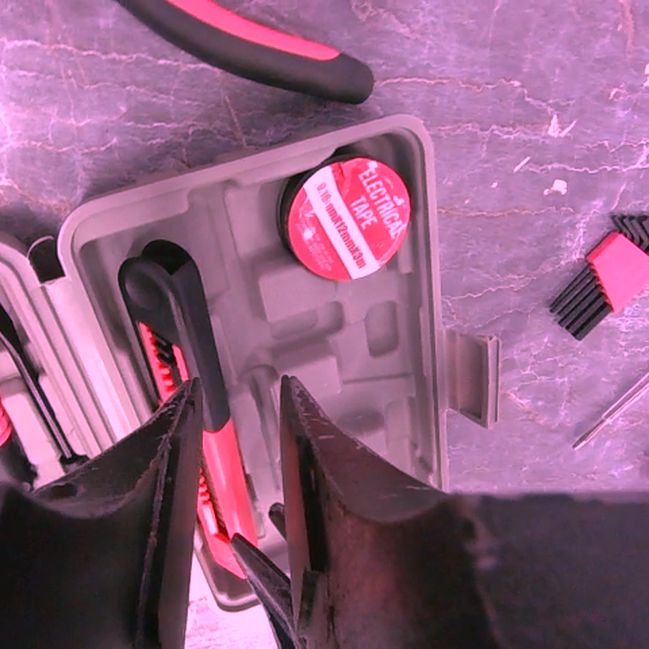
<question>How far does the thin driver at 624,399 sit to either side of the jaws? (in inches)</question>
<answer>right by 8.3</answer>
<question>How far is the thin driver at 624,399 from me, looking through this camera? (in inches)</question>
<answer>11.4</answer>
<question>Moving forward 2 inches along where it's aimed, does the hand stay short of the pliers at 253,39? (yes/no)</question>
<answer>yes</answer>
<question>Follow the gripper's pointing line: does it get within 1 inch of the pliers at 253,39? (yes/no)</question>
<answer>no</answer>
